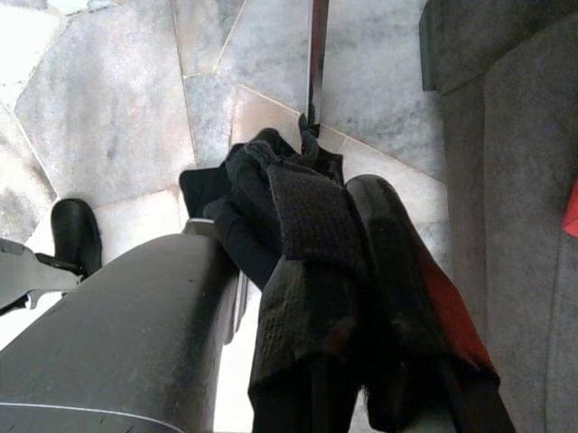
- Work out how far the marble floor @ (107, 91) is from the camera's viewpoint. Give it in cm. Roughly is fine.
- 60 centimetres.
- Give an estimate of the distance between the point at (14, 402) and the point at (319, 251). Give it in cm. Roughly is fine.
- 10 centimetres.
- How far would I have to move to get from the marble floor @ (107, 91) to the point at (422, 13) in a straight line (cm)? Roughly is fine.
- 53 centimetres.
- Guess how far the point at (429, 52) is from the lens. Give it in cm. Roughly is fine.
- 57 centimetres.
